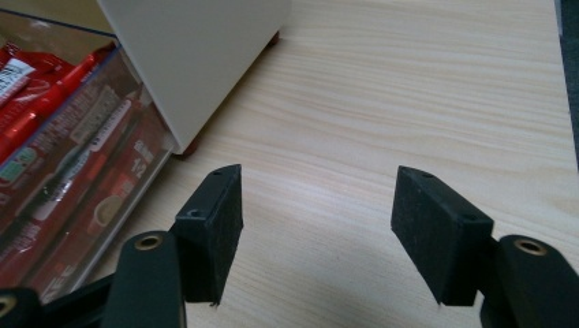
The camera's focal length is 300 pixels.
[INFO] point (75, 40) distance from viewpoint: 12 centimeters.
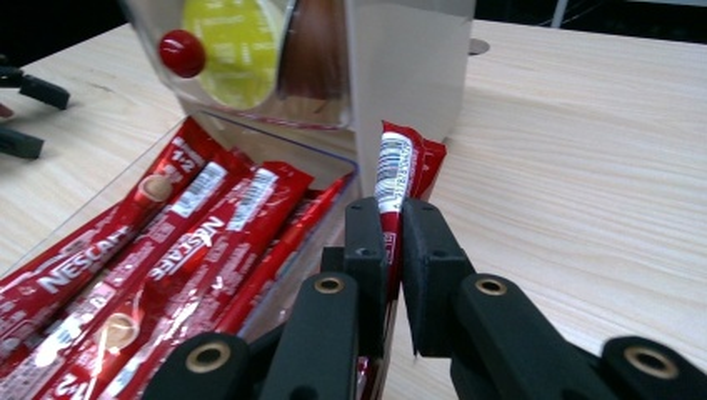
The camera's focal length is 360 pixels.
[INFO] point (602, 82) distance from viewpoint: 34 centimeters.
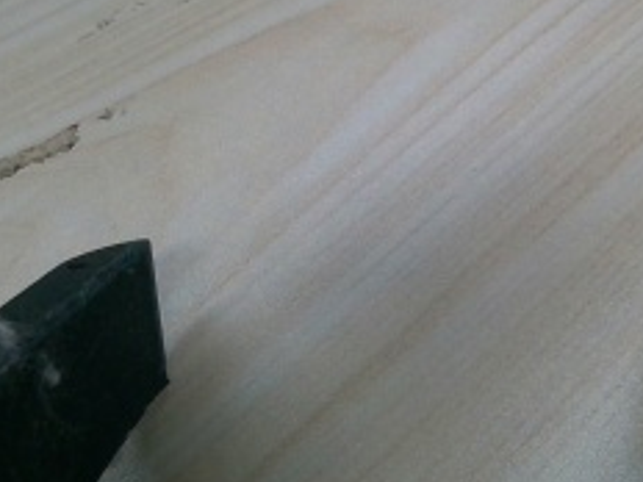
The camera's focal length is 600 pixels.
[INFO] point (48, 1) distance from viewpoint: 15 centimeters.
